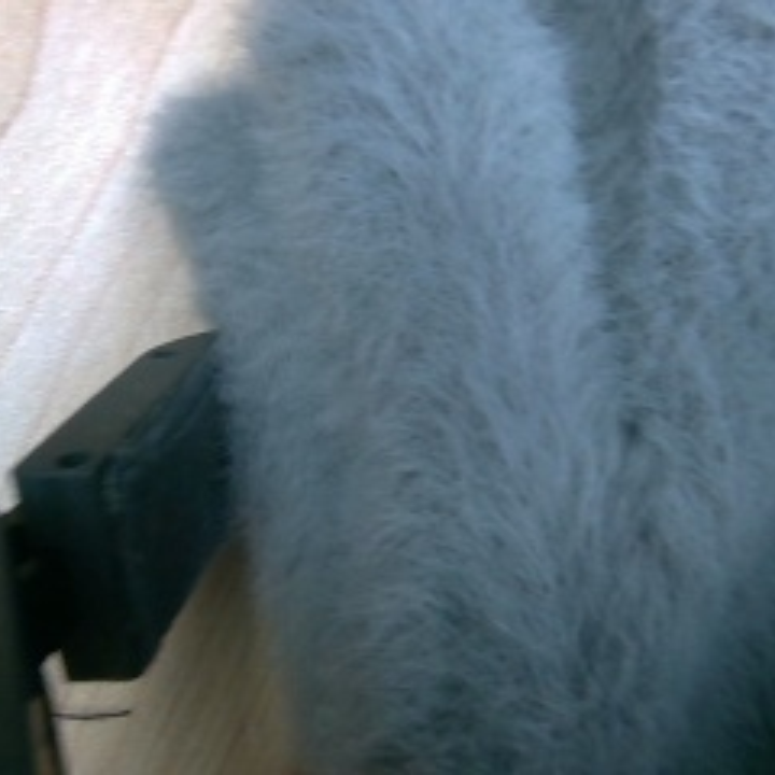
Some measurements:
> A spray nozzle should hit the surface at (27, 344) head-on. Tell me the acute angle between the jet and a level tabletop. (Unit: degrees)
Approximately 90°.
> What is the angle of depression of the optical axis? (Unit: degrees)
Approximately 79°.
